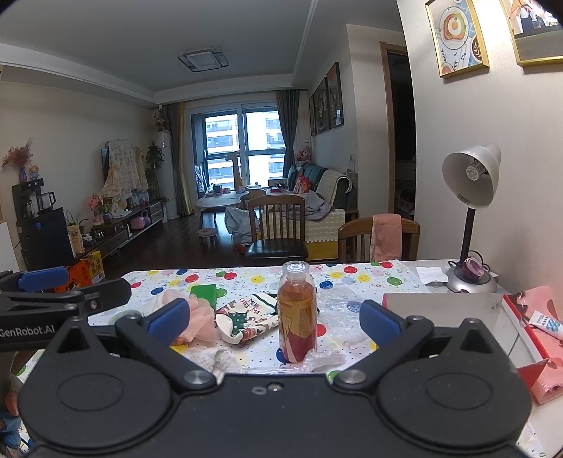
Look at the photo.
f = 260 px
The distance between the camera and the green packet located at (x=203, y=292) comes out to 0.645 m.
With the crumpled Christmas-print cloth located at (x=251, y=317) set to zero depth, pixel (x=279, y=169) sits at 4.356 m.
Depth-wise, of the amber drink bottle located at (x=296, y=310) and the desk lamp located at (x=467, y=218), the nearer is the amber drink bottle.
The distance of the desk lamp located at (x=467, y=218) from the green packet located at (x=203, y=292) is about 0.746 m.
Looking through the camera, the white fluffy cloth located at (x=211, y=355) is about 0.407 m away.
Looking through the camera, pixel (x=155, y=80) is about 3.320 m away.
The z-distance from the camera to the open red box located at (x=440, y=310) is 0.417 m.
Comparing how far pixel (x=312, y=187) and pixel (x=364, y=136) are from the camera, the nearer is pixel (x=364, y=136).
